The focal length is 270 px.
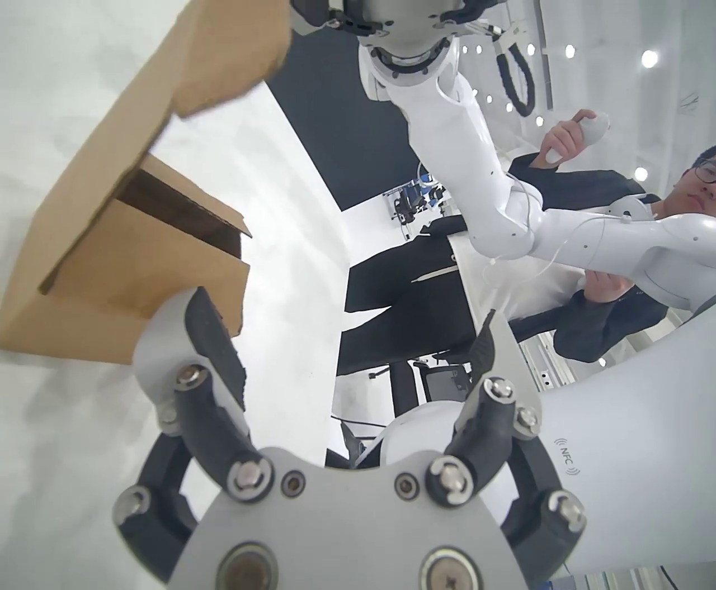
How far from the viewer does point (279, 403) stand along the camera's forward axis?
26.5 cm

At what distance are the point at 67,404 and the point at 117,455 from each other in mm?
39

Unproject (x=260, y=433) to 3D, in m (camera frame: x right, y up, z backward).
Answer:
(-0.078, -0.118, -0.231)

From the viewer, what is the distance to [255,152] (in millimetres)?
361

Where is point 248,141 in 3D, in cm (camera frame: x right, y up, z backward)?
(-13.6, 21.2, -35.2)

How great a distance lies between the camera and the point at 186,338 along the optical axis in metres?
0.079

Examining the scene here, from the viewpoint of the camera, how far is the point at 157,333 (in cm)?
8.0

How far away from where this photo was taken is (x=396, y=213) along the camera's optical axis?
580.7cm

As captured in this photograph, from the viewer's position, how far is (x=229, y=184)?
29.4 centimetres

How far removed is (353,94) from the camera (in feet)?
2.908

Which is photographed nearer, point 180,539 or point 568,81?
point 180,539

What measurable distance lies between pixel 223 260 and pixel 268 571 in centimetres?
11.5

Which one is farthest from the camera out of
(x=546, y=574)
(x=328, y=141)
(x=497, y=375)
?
(x=328, y=141)

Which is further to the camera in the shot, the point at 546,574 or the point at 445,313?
the point at 445,313

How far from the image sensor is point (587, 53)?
12.112 feet

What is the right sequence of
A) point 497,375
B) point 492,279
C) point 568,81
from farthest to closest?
point 568,81 → point 492,279 → point 497,375

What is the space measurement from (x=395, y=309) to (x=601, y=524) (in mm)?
634

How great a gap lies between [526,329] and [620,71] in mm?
5670

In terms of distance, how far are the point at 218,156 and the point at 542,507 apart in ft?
1.205

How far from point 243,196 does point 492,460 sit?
337 millimetres

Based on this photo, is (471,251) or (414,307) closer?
(471,251)

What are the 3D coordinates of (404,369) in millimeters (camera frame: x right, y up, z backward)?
(350, -449, -1699)

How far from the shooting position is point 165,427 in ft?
0.239
